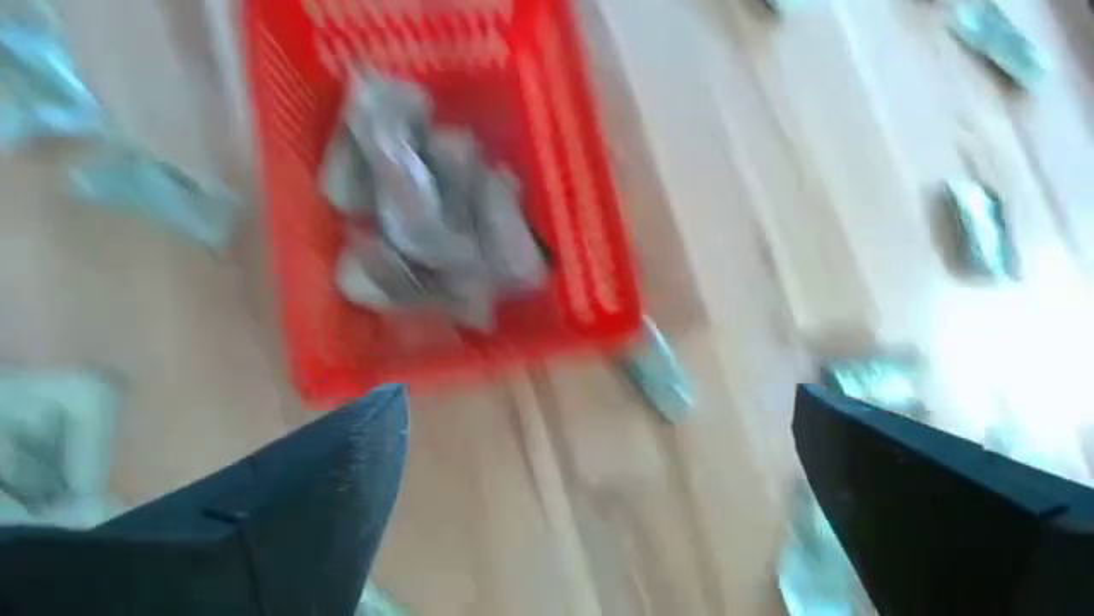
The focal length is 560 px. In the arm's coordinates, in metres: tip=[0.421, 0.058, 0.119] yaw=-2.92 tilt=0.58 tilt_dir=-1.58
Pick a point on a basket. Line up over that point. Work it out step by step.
Basket: pixel (573, 257)
Where the gripper would land: (535, 414)
Offset right in the image ≈ 0.013 m
Offset up in the image ≈ 0.062 m
Image right, in the arm's axes = (cos(yaw), sin(yaw)) = (cos(-2.92), sin(-2.92)) = (-0.976, -0.220)
Image up, in the arm's axes = (-sin(yaw), cos(yaw)) = (0.220, -0.976)
Move = offset right × image right + offset up × image up = 0.013 × (-0.976, -0.220) + 0.062 × (0.220, -0.976) = (0.001, -0.063) m
Goal = tip + move = (0.421, 0.058) + (0.001, -0.063) = (0.422, -0.005) m
Distance to move = √(0.001² + (-0.063)²) = 0.063 m
Lined up before moving (within 0.02 m)? 0.063 ≥ 0.02, so no
